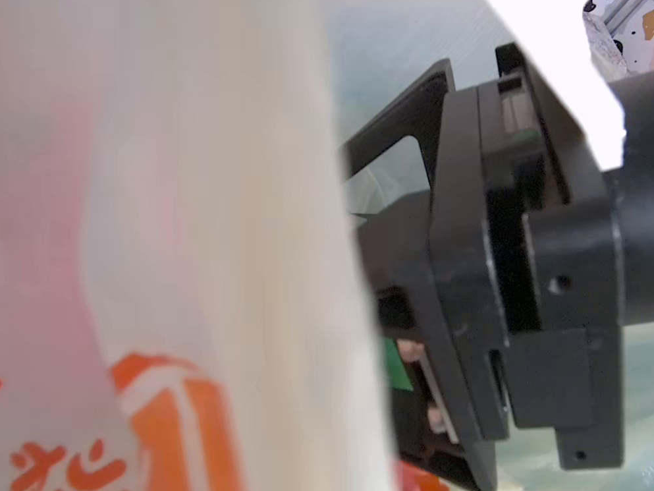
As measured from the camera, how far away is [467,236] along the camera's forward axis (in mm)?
68

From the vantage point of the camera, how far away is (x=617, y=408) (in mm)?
73

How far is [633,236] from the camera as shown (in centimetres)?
7.8

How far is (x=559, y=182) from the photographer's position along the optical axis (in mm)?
67

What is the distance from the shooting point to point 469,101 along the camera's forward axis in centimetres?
10.2

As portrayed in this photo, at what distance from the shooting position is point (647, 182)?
7.7 cm

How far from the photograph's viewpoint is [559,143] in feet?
0.240

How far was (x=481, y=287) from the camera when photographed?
66mm
